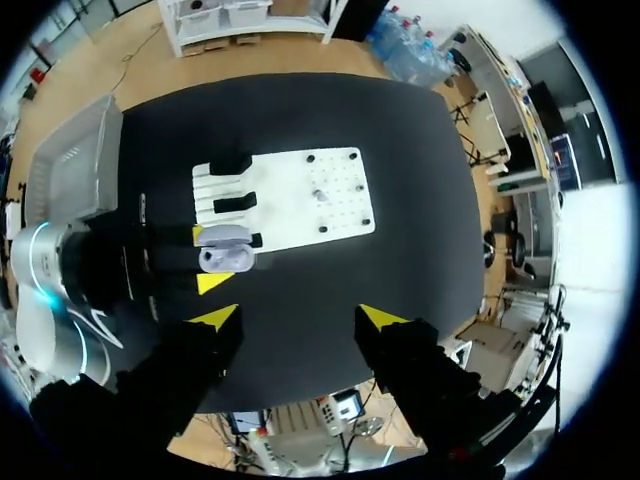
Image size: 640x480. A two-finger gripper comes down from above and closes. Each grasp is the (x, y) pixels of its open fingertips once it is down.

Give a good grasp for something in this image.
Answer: [[231, 157], [233, 183]]

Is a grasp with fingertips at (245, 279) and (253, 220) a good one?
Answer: Yes

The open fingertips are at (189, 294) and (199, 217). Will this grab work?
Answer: Yes

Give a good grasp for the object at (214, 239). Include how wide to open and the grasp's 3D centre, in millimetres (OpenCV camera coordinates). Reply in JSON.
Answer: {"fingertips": [[210, 301], [211, 216]], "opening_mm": 84, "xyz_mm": [-94, 26, 188]}

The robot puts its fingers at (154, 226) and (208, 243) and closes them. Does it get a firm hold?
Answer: No

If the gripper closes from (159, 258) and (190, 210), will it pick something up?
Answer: Yes

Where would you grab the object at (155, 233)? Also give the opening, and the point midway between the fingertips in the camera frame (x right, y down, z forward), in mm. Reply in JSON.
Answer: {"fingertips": [[172, 215], [174, 253]], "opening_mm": 36, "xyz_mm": [-123, 1, 168]}

